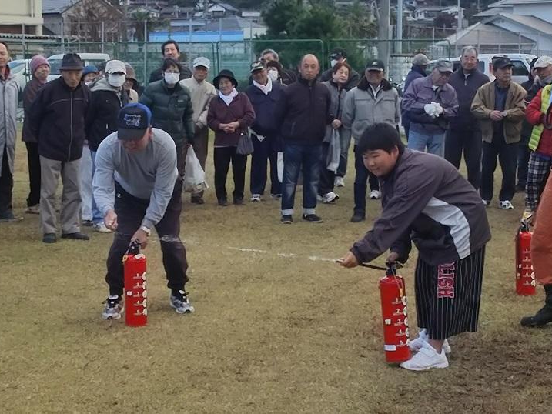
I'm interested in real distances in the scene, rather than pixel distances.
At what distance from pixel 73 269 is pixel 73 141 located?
70.4 inches

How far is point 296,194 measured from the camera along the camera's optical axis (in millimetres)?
12684

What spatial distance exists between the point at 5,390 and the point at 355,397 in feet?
6.88

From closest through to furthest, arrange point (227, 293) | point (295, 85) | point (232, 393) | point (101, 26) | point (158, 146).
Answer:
1. point (232, 393)
2. point (158, 146)
3. point (227, 293)
4. point (295, 85)
5. point (101, 26)

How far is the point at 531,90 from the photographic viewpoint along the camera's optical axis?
11.9 m

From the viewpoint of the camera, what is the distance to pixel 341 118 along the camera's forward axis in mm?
11343

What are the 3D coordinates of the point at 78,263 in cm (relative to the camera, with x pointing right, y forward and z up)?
(-193, 847, -56)

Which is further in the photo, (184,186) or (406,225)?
(184,186)

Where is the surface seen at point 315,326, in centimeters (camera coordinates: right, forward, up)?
(29, 639, -89)

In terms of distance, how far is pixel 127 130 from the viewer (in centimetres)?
596

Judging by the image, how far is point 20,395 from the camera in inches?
201

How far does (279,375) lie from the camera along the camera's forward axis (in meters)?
5.40

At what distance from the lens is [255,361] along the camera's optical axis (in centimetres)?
566

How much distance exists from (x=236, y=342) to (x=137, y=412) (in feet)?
4.25

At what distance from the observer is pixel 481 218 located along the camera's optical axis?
17.8 feet

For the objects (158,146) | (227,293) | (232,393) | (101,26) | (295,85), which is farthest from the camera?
(101,26)

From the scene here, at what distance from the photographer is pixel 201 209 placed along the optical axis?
11448mm

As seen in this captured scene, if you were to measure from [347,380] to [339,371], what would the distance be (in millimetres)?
160

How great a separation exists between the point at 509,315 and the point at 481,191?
516 cm

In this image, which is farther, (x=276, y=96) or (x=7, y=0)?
(x=7, y=0)

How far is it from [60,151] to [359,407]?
18.1ft

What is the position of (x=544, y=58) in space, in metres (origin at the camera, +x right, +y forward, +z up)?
(3.72, 11.80, 2.06)

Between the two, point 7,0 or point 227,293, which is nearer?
point 227,293
